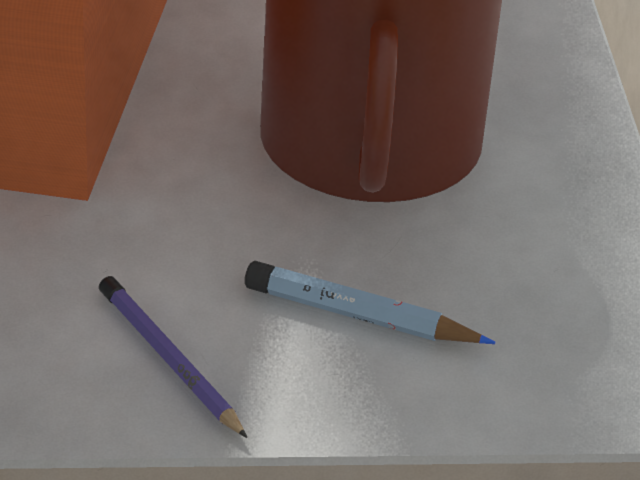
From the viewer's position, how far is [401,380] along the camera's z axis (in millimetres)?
656

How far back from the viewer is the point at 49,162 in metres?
0.715

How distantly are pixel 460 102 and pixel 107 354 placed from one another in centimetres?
16.7

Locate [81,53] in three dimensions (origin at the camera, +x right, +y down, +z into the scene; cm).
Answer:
(-8.5, -6.7, 68.2)

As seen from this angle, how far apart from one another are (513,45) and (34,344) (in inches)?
10.80

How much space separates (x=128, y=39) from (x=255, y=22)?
0.084 m

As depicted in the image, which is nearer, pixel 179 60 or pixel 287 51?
pixel 287 51

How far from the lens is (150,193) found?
0.730 meters

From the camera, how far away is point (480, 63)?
0.716 metres

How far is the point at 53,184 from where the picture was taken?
2.367ft

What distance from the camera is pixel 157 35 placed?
2.676 ft

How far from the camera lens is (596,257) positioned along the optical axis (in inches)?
28.15

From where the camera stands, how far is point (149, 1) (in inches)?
31.33

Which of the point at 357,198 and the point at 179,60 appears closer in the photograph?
the point at 357,198

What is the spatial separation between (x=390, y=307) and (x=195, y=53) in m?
0.187

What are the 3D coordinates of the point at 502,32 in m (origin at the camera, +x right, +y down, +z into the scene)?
(0.080, -0.091, 0.833)
